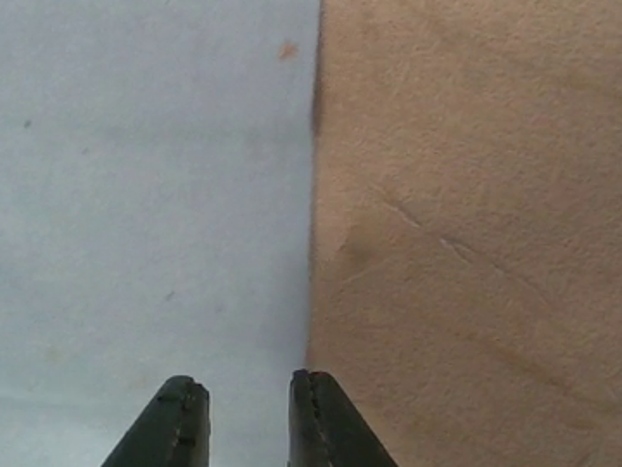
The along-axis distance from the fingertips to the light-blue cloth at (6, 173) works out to 0.047 metres.
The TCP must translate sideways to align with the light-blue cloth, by 0.048 metres left.
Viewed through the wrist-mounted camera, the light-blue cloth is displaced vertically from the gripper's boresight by 0.015 metres up.
